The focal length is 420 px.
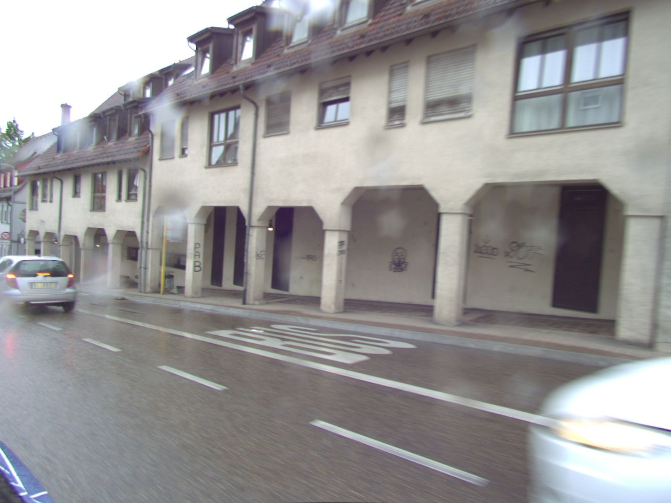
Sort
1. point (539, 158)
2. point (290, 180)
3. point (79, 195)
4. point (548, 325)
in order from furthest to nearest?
1. point (79, 195)
2. point (290, 180)
3. point (548, 325)
4. point (539, 158)

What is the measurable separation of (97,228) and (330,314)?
16.2 metres

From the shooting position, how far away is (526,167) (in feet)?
26.7

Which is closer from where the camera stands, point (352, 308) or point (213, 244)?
point (352, 308)

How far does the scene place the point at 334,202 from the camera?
11255 millimetres

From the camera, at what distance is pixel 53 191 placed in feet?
85.7

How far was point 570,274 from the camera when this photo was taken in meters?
10.3

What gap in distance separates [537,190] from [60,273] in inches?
504

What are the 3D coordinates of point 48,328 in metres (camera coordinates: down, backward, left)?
(1.64, -9.20, 6.30)

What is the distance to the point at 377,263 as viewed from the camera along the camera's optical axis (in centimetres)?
1401

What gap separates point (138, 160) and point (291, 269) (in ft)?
26.2

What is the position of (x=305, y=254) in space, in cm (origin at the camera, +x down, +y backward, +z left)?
(11, -1613, 116)

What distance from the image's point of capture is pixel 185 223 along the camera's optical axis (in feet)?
63.5

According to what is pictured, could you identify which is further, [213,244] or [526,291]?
[213,244]

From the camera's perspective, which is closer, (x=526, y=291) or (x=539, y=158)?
(x=539, y=158)

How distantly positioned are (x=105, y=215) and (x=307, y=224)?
11.6m

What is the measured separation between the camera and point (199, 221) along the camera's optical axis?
1593 centimetres

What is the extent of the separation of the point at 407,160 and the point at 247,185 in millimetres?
5992

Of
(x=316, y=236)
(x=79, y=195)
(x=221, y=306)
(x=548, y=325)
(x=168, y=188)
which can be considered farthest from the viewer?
(x=79, y=195)

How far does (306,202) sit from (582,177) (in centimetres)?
689

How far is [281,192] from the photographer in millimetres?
12674

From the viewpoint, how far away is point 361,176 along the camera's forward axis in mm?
10704

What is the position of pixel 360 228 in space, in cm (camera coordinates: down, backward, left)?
(-77, -1442, -87)
